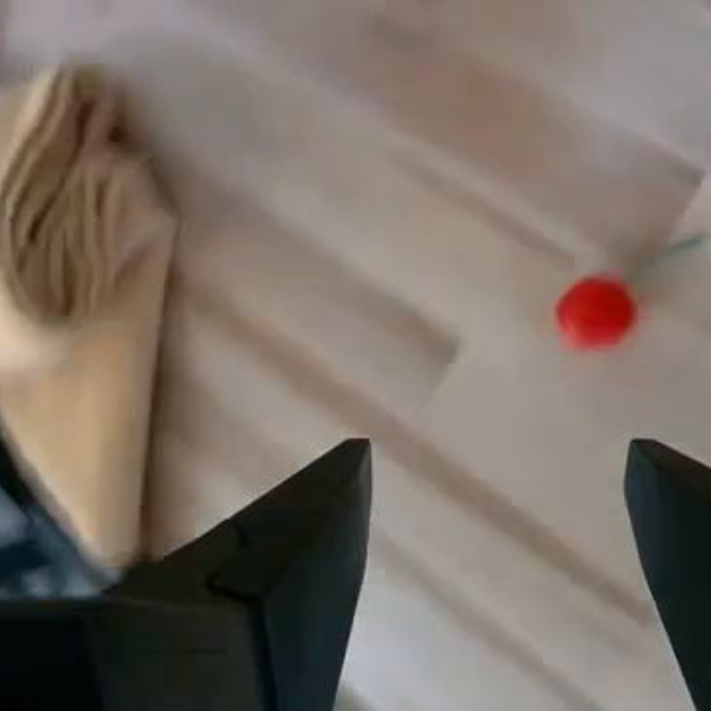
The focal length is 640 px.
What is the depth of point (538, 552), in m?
0.237
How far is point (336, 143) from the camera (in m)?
0.253
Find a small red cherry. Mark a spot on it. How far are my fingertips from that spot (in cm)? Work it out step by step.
Where the fingertips would meet: pixel (512, 472), depth ≈ 11.0 cm
Small red cherry: pixel (595, 309), depth ≈ 20.3 cm
Forward = object depth − fingertip depth = 20.3 − 11.0 = 9.3 cm
Right of the fingertips ≈ 3.5 cm
Down from the fingertips ≈ -3.5 cm
Straight-line distance = √(forward² + right² + down²) = √(9.3² + 3.5² + (-3.5)²) = 10.5 cm
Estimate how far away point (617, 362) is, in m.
0.219
